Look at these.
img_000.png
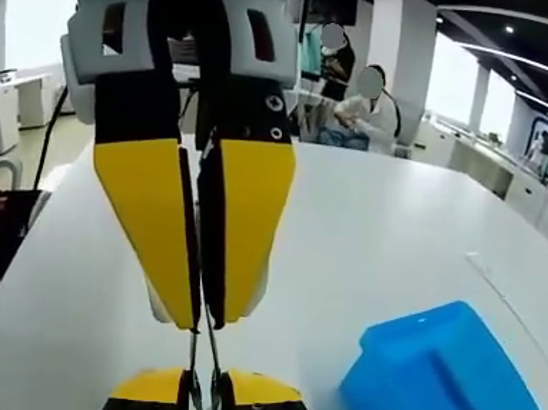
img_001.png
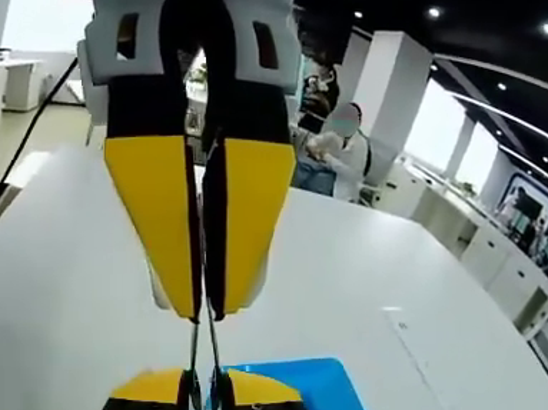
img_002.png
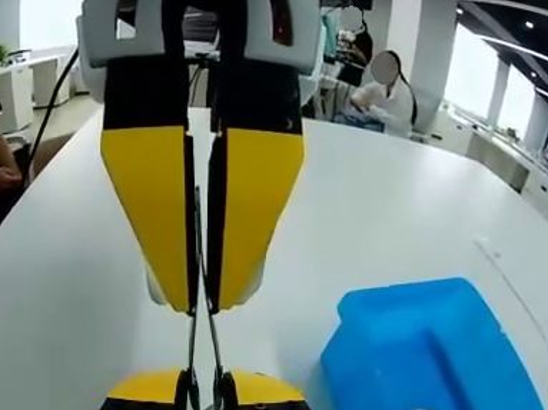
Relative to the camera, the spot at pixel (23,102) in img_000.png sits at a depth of 272 cm.
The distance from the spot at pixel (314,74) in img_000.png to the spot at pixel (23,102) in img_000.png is 354 cm.
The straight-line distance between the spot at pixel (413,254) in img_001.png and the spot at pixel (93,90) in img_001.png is 82 cm.
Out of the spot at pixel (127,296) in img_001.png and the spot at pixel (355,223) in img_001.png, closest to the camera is the spot at pixel (127,296) in img_001.png.
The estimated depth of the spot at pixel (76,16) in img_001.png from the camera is 299 cm.
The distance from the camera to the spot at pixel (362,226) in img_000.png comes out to 40 cm.
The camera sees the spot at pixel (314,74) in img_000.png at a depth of 172 cm.
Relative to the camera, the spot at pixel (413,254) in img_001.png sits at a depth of 75 cm.
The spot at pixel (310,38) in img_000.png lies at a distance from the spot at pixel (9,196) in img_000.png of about 173 cm.
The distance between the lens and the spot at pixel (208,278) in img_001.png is 8 cm.
